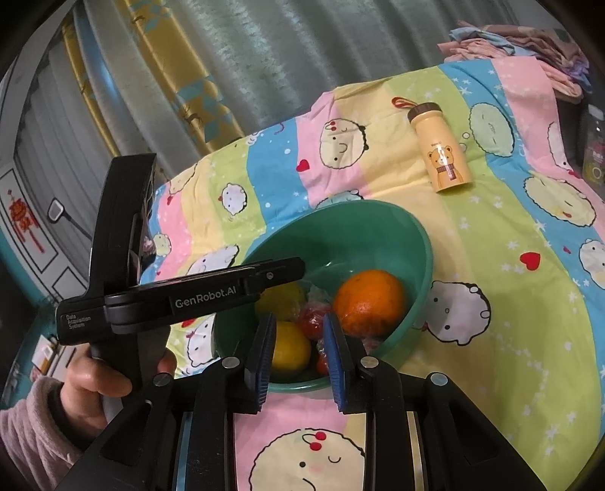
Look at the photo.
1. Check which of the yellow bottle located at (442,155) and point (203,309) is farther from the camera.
The yellow bottle located at (442,155).
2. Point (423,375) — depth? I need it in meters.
About 0.149 m.
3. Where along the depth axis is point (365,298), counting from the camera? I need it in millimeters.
About 181 mm.
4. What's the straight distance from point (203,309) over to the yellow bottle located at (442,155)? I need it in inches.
About 13.7 in.
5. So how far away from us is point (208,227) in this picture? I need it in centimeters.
About 57.9 cm.
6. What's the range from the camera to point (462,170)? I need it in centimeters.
About 25.8 cm.
